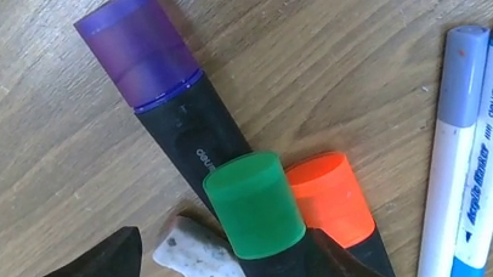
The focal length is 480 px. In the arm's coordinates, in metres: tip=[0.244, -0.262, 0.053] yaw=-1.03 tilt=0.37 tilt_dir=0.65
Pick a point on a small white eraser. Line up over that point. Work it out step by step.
Small white eraser: at (191, 249)
Spot straight below the gripper: (223, 222)
Error right in the image ≈ -0.014 m
Error up in the image ≈ -0.025 m
Image right, in the arm's axes = (cos(yaw), sin(yaw)) = (cos(-1.03), sin(-1.03)) = (0.515, -0.857)
Image up, in the arm's axes = (-sin(yaw), cos(yaw)) = (0.857, 0.515)
Move = error right × image right + error up × image up = -0.014 × (0.515, -0.857) + (-0.025) × (0.857, 0.515) = (-0.029, -0.001) m
New position = tip + move = (0.244, -0.262) + (-0.029, -0.001) = (0.215, -0.263) m
Distance to move = √((-0.029)² + (-0.001)²) = 0.029 m
Already lined up (within 0.02 m)? 0.029 ≥ 0.02, so no
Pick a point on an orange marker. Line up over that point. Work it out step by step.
Orange marker: at (333, 207)
Spot straight below the gripper: (223, 222)
Error right in the image ≈ 0.038 m
Error up in the image ≈ -0.001 m
Image right, in the arm's axes = (cos(yaw), sin(yaw)) = (cos(-1.03), sin(-1.03)) = (0.515, -0.857)
Image up, in the arm's axes = (-sin(yaw), cos(yaw)) = (0.857, 0.515)
Move = error right × image right + error up × image up = 0.038 × (0.515, -0.857) + (-0.001) × (0.857, 0.515) = (0.019, -0.033) m
New position = tip + move = (0.244, -0.262) + (0.019, -0.033) = (0.263, -0.295) m
Distance to move = √(0.019² + (-0.033)²) = 0.038 m
Already lined up (within 0.02 m)? 0.038 ≥ 0.02, so no
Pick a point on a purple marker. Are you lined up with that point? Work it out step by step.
Purple marker: at (131, 37)
Spot straight below the gripper: (223, 222)
Error right in the image ≈ -0.026 m
Error up in the image ≈ 0.058 m
Image right, in the arm's axes = (cos(yaw), sin(yaw)) = (cos(-1.03), sin(-1.03)) = (0.515, -0.857)
Image up, in the arm's axes = (-sin(yaw), cos(yaw)) = (0.857, 0.515)
Move = error right × image right + error up × image up = -0.026 × (0.515, -0.857) + 0.058 × (0.857, 0.515) = (0.036, 0.052) m
New position = tip + move = (0.244, -0.262) + (0.036, 0.052) = (0.280, -0.210) m
Distance to move = √(0.036² + 0.052²) = 0.063 m
Lined up (within 0.02 m)? 0.063 ≥ 0.02, so no
